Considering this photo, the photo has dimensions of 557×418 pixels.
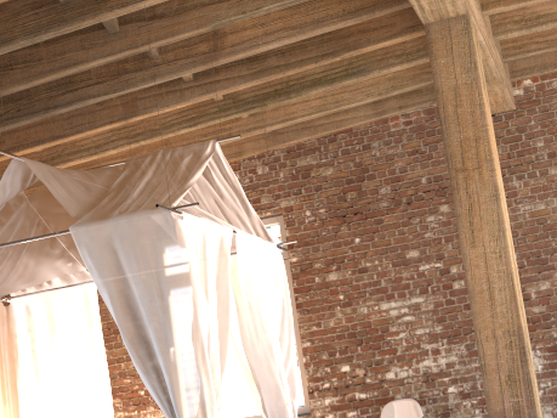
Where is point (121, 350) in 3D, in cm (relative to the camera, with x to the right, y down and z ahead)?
(-142, 130, 985)

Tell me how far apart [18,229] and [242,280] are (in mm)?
1736

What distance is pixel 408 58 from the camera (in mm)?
8083

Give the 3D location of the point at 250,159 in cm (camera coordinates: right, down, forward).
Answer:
(-25, -44, 971)

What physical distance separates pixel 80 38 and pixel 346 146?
3136 mm

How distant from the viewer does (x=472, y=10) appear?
6698 millimetres

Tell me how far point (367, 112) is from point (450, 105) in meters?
2.90

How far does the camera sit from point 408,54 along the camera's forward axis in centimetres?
809

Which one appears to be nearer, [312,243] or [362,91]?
[362,91]

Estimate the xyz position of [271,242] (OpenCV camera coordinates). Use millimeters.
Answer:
(-47, 241, 7664)

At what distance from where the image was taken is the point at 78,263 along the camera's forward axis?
793 centimetres

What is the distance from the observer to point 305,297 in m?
9.36

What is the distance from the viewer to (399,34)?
7516mm

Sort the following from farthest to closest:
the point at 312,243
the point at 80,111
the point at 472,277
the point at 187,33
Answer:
the point at 312,243 → the point at 80,111 → the point at 187,33 → the point at 472,277

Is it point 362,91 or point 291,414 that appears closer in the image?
point 291,414

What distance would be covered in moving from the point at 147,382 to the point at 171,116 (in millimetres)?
3202

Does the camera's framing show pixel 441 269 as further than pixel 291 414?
Yes

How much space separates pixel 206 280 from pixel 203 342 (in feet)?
1.49

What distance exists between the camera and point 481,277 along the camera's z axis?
20.6 ft

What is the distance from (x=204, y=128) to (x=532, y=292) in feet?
10.1

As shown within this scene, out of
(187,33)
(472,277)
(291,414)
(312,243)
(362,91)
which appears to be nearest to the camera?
(472,277)

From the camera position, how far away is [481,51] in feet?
23.9

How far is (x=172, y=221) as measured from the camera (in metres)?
5.97
